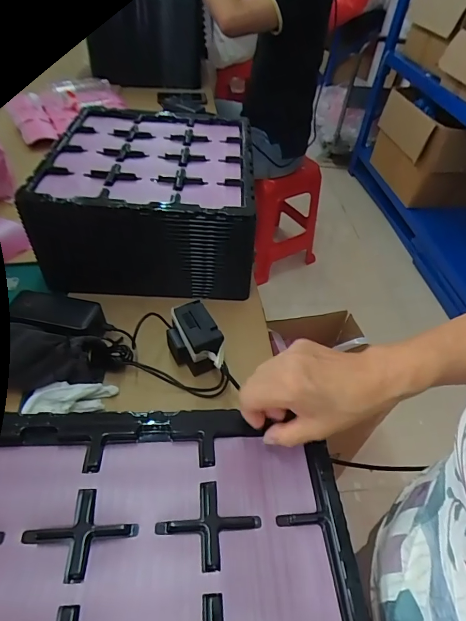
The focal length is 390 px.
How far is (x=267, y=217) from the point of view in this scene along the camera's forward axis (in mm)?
1567

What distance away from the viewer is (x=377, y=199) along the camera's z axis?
7.130 feet

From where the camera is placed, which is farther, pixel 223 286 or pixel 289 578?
pixel 223 286

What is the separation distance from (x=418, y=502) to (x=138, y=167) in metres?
0.603

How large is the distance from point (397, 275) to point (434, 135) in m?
0.615

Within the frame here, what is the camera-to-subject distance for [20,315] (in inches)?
21.42

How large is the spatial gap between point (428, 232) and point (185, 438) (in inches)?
73.57

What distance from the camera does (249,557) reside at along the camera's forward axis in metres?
0.327

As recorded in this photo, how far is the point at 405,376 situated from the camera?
32.8cm

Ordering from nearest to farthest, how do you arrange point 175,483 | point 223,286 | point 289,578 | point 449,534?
point 449,534 → point 289,578 → point 175,483 → point 223,286

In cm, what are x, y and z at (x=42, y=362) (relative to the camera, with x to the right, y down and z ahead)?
(-24.8, 6.8, 50.8)

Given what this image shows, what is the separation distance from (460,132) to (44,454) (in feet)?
6.249

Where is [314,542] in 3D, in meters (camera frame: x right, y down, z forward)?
(0.070, 0.197, 0.331)

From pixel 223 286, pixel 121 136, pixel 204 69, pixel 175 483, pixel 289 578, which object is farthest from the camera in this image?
pixel 204 69

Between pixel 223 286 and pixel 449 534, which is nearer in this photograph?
pixel 449 534

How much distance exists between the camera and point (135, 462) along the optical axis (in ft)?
1.313

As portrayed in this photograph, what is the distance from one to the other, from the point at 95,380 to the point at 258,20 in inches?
42.59

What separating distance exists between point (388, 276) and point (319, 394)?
1.686 meters

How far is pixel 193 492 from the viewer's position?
0.380 meters

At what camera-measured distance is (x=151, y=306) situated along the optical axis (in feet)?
2.158

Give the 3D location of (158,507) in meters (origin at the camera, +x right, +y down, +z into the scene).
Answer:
(-0.072, 0.192, 0.379)

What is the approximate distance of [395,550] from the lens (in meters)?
0.323

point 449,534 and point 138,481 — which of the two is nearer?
point 449,534
